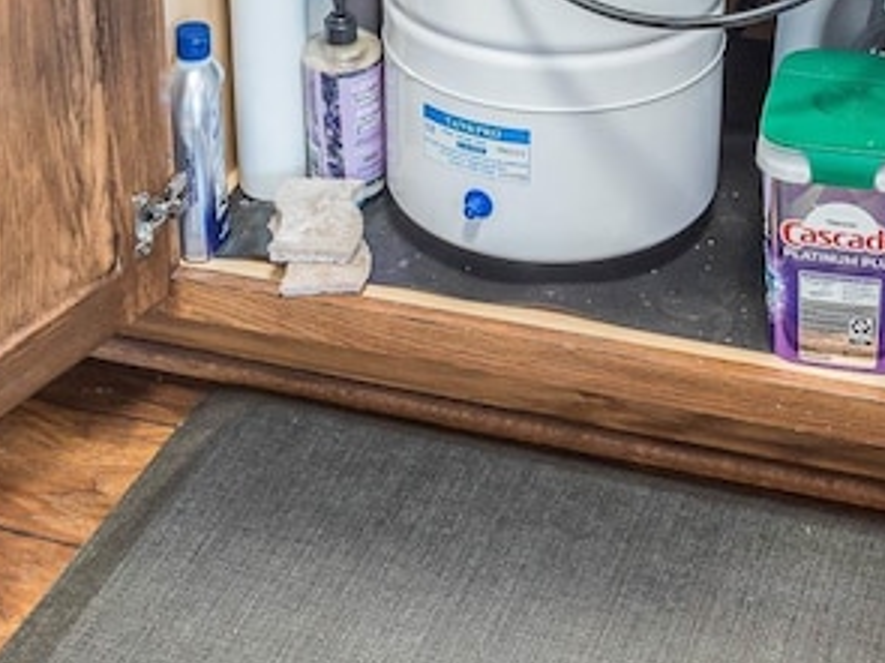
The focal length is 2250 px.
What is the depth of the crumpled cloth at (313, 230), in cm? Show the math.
Edge pixels: (315, 177), (315, 296)
Actual size ≈ 8.8 cm
Size in pixels = 296 - 177 = 119 px
Depth = focal length * actual size / size in pixels = 2250 * 8.8 / 119 = 166.4 cm
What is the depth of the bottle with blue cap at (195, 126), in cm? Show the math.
Edge pixels: (194, 20), (204, 260)
Actual size ≈ 17.7 cm
Size in pixels = sqrt((204 - 194)^2 + (260 - 20)^2) = 240 px
Depth = focal length * actual size / size in pixels = 2250 * 17.7 / 240 = 165.9 cm
